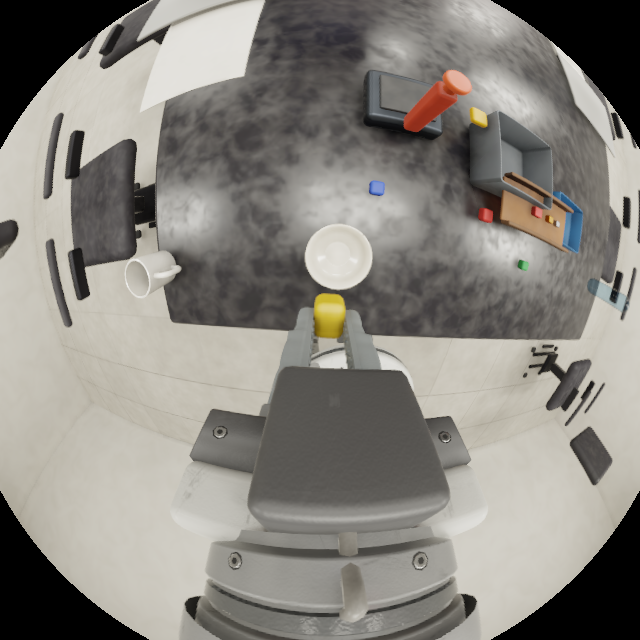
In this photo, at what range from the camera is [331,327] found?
152mm

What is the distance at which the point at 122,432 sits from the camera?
1917 mm

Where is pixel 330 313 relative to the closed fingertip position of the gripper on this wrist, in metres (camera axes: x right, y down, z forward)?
(0.000, -0.003, -0.021)

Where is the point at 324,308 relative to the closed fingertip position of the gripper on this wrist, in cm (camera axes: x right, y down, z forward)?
(-0.4, -0.7, -2.2)

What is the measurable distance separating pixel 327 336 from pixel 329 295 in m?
0.031

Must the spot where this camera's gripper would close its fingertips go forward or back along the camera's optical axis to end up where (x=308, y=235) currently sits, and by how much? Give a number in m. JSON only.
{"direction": "forward", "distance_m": 0.203}

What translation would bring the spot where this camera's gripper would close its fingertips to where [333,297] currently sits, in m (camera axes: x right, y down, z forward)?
(0.003, -0.015, -0.010)

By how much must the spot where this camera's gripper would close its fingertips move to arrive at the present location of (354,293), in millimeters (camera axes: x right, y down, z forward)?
(60, -50, 250)

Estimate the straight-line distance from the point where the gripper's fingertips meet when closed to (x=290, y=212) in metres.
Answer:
0.271

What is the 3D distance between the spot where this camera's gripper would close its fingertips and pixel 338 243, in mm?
244

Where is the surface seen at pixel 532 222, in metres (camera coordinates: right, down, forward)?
(0.428, -0.196, 0.257)

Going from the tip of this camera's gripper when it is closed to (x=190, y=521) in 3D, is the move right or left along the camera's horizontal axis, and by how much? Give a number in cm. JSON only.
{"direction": "left", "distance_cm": 3.5}

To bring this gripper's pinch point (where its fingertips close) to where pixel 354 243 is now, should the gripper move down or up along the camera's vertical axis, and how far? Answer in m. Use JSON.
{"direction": "up", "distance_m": 0.133}

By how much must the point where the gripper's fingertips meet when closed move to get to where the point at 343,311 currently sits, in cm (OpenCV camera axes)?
(0.9, -0.5, -2.0)

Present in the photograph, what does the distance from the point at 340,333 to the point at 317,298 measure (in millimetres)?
31

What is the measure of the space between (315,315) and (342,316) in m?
0.019

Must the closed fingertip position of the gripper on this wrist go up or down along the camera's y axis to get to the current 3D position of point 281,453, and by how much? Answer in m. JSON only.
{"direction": "down", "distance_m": 0.022}

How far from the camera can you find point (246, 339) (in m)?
1.391

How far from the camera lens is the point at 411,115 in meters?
0.190

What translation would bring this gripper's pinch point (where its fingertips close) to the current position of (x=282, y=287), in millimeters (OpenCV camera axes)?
(-79, -62, 248)
